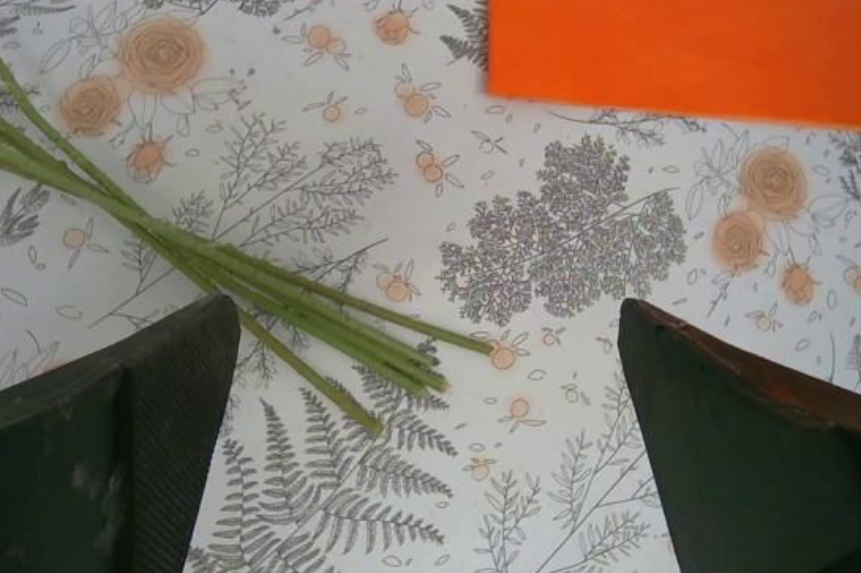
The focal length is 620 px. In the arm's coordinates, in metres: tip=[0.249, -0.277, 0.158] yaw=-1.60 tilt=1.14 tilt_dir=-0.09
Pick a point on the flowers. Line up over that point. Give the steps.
Flowers: pixel (236, 272)
Going straight down, the gripper lands at: (386, 352)
Offset right in the picture ≈ -0.068 m
Offset up in the picture ≈ 0.033 m
Picture right, in the arm's axes = (cos(yaw), sin(yaw)) = (cos(-1.60), sin(-1.60)) = (-0.029, -1.000)
Picture up, in the arm's axes = (-sin(yaw), cos(yaw)) = (1.000, -0.029)
Move = offset right · picture right + offset up · picture up = -0.068 · (-0.029, -1.000) + 0.033 · (1.000, -0.029) = (0.035, 0.067) m
Goal = tip + move = (0.249, -0.277) + (0.035, 0.067) = (0.284, -0.210) m
Distance to move = √(0.035² + 0.067²) = 0.076 m
Lined up before the move (within 0.02 m)? 0.076 ≥ 0.02, so no
